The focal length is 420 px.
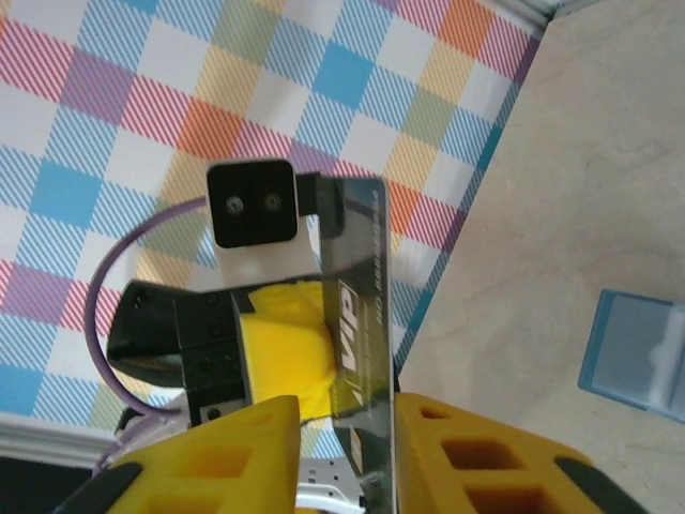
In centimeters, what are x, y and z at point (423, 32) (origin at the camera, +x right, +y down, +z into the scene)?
(15.2, -40.1, 74.2)

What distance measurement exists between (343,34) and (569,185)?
1.441ft

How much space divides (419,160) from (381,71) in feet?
0.564

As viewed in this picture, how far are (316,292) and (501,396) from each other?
1.587ft

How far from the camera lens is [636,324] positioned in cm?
39.7

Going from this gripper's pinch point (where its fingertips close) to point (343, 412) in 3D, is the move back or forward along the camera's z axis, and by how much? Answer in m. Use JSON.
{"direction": "forward", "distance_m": 0.036}

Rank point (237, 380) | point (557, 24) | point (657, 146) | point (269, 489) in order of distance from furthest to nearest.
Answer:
point (557, 24) > point (657, 146) > point (237, 380) > point (269, 489)

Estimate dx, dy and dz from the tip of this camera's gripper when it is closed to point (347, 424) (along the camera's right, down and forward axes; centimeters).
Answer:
(0.1, 1.5, 3.4)

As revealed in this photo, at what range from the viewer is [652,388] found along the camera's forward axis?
37.8cm

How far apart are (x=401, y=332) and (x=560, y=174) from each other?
1.399 ft

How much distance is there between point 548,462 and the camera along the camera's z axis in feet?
0.202

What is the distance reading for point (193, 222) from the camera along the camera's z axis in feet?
2.329

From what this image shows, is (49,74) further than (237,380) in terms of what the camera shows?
Yes

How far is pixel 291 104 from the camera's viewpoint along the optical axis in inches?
28.09

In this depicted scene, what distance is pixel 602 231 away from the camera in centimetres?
49.8

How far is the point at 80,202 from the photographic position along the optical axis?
668 mm

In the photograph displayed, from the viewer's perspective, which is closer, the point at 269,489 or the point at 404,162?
the point at 269,489

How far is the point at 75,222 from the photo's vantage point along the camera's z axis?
0.672 m

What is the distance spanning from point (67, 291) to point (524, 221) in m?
0.739

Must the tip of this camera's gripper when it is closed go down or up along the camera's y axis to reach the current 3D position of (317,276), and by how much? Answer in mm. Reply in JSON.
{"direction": "up", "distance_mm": 27}

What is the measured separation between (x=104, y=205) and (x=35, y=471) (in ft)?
1.670

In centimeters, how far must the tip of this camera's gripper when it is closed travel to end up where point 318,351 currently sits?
3.9

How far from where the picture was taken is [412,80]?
0.757 meters

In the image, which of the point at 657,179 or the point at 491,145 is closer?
the point at 657,179

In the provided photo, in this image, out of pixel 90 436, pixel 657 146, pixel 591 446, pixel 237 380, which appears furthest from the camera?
pixel 90 436

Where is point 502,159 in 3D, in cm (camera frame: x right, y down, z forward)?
(28.6, -17.2, 72.6)

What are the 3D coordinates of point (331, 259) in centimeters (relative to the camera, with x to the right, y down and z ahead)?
(-0.2, 0.0, 12.6)
